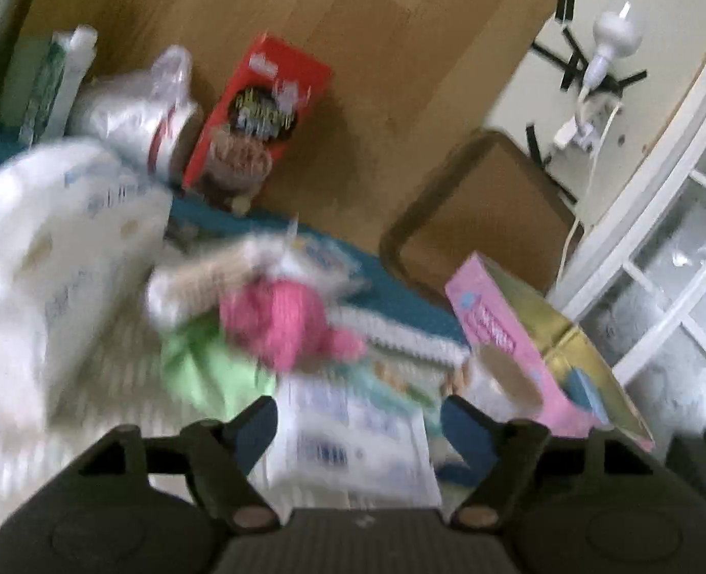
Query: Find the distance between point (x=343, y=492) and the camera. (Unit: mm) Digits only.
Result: 184
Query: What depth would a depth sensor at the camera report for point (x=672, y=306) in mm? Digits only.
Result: 501
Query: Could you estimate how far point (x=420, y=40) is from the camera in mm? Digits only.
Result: 404
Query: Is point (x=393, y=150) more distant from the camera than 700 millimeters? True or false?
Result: false
